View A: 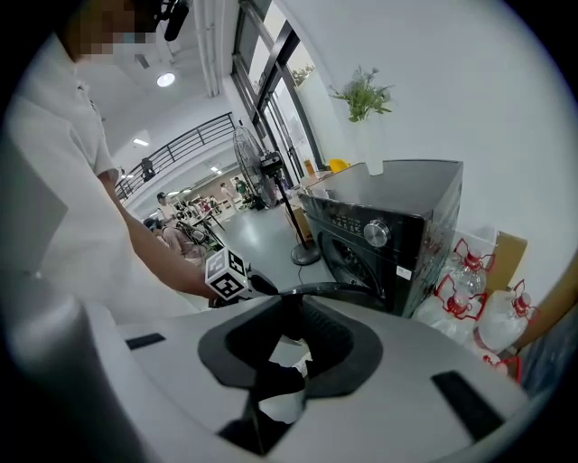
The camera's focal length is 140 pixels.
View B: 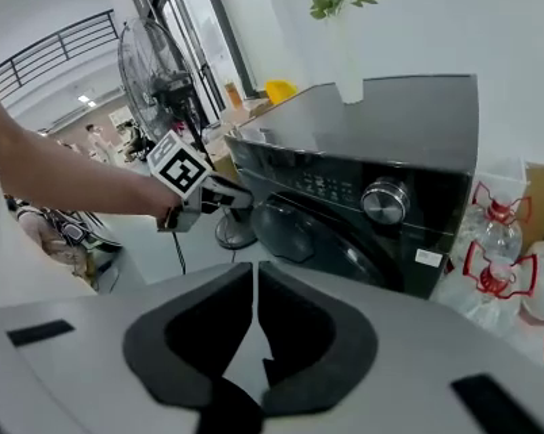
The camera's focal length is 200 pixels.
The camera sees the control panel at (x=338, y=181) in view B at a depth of 32 centimeters.
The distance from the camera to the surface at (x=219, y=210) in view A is 490 centimeters.
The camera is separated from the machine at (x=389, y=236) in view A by 26 centimeters.
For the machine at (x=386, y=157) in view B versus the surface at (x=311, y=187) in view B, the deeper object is the surface at (x=311, y=187) in view B.
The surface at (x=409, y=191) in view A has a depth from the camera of 26 centimeters.
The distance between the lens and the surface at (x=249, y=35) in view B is 135 centimeters.
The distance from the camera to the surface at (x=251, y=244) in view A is 235 centimeters.
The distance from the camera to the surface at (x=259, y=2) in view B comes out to 103 centimeters.
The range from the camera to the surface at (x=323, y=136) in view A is 165 centimeters.
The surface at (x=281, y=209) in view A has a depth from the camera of 329 centimeters.
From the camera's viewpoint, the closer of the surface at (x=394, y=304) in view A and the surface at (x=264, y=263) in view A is the surface at (x=394, y=304) in view A.
